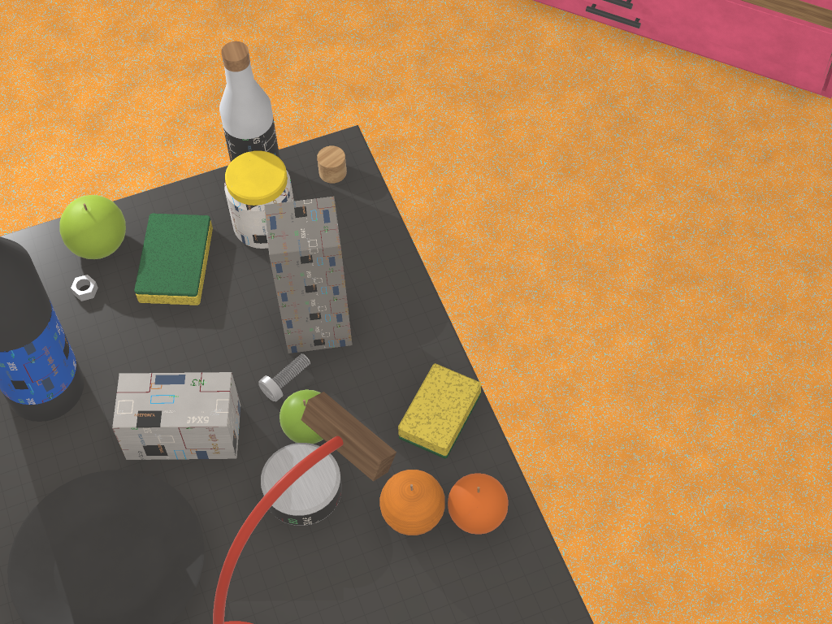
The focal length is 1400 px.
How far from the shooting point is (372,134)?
2653 mm

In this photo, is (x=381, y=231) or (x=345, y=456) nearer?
(x=345, y=456)

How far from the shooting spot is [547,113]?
2.67m

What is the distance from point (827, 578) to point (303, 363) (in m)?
1.03

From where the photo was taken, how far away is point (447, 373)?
155.9 centimetres

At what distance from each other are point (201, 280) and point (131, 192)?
3.269 feet

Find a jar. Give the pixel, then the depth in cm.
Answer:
[253,191], 160.7 cm

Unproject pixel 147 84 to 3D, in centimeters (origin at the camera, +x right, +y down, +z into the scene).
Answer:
(-52.3, -44.4, 273.2)

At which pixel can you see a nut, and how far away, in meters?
(81,283), 1.659 meters

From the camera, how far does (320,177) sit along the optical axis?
1.74 m

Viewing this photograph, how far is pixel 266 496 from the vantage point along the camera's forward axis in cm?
118.8

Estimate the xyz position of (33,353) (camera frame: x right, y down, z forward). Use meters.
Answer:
(-0.398, 0.044, 1.458)

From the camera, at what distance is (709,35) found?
255.7 cm

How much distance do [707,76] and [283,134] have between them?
0.82m

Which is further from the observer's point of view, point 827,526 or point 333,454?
point 827,526

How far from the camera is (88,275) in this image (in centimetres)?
167.2

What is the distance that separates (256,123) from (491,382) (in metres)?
0.88

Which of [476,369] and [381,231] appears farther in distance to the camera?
[476,369]

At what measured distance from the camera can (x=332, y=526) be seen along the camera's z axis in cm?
149.4
